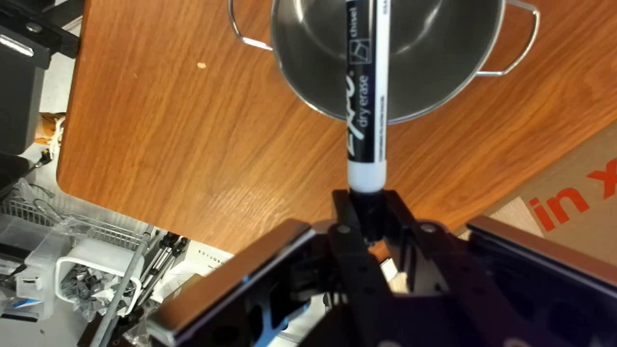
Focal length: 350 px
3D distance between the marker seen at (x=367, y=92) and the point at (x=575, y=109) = 0.197 m
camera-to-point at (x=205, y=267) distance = 1.605 m
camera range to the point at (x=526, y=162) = 0.282 m
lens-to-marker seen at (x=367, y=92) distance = 0.142 m
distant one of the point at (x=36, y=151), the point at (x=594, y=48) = the point at (x=36, y=151)
